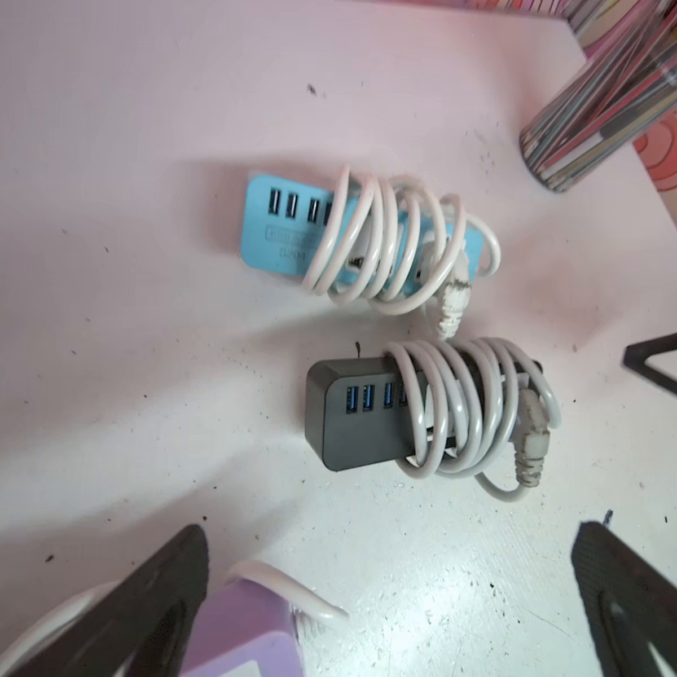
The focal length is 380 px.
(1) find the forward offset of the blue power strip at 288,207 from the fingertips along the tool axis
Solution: 6.4in
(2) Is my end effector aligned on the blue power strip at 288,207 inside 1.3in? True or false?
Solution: false
